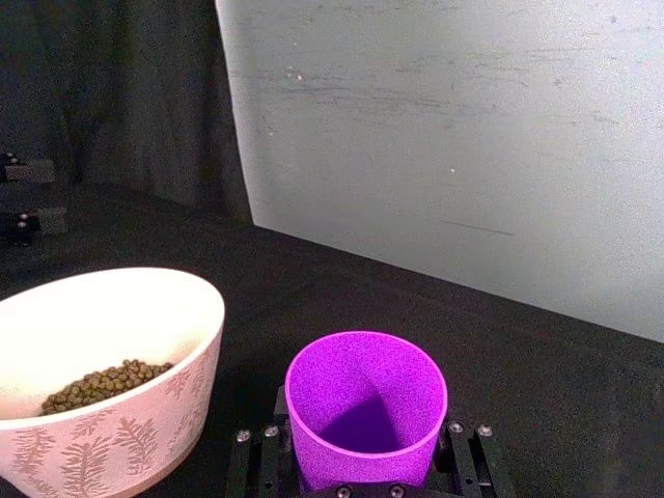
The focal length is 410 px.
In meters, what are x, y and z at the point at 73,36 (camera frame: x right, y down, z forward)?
(-0.465, -0.384, 0.729)

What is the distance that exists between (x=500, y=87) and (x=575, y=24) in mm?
111

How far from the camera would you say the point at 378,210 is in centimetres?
78.9

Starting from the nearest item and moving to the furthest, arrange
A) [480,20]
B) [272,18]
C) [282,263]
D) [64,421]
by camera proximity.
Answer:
[64,421] → [282,263] → [480,20] → [272,18]

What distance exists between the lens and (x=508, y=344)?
311 mm

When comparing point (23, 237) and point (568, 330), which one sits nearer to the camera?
point (23, 237)

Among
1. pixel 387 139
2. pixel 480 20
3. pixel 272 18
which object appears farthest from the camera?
pixel 272 18

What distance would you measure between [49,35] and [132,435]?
813 millimetres

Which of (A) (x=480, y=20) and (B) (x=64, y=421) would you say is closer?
(B) (x=64, y=421)

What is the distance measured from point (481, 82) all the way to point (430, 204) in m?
0.212

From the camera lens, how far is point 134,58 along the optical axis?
2.593 feet

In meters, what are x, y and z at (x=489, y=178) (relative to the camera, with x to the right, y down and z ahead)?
(0.250, -0.112, 0.644)

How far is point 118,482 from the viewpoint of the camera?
0.187 m

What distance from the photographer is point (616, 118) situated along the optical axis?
0.522 m

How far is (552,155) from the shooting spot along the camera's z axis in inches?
22.80

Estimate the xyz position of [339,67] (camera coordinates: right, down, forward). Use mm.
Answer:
(15, -327, 733)

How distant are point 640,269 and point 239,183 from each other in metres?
0.709

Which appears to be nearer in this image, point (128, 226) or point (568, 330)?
point (568, 330)

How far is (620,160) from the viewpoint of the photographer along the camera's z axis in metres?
0.534

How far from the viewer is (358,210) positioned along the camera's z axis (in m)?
0.816

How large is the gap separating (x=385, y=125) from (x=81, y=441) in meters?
0.659

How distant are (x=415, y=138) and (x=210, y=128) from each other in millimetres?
422

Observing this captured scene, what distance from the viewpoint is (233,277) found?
42.3 centimetres
